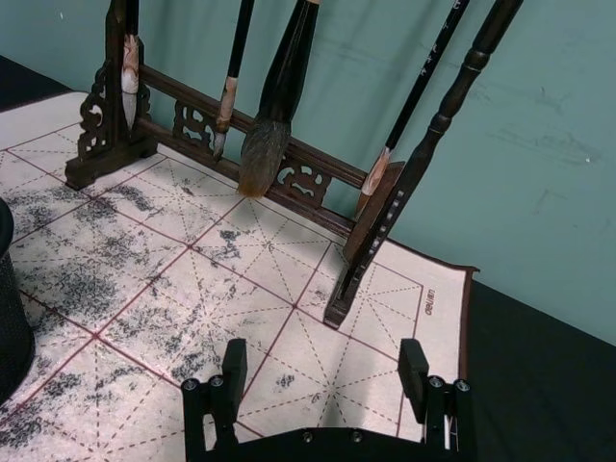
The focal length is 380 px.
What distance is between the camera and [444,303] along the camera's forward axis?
357 millimetres

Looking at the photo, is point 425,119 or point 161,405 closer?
point 161,405

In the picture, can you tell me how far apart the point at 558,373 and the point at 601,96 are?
235mm

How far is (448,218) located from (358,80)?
0.166 metres

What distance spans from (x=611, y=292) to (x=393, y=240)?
0.222 meters

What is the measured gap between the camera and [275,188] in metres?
0.305

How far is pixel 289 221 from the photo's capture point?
383 mm

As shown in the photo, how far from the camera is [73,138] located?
374 mm

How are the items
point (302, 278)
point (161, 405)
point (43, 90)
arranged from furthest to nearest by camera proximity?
point (43, 90) > point (302, 278) > point (161, 405)

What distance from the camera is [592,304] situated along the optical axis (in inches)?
15.37

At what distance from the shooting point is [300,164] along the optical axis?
0.956 ft

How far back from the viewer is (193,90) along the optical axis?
0.296m

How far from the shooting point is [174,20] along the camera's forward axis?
0.378 meters

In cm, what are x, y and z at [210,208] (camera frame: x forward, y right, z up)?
(35.9, -9.0, 2.1)

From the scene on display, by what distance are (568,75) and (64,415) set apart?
418 millimetres

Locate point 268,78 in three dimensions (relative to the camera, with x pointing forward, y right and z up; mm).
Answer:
(243, -24, 98)

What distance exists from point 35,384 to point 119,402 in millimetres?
46

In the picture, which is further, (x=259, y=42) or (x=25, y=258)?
(x=259, y=42)

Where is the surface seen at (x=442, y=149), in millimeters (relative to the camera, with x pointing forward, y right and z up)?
(360, 130, 78)

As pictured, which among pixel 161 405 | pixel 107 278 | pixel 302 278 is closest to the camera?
pixel 161 405

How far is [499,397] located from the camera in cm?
29.2

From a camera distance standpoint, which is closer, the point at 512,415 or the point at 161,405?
the point at 161,405

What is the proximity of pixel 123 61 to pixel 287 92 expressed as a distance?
13.6 centimetres
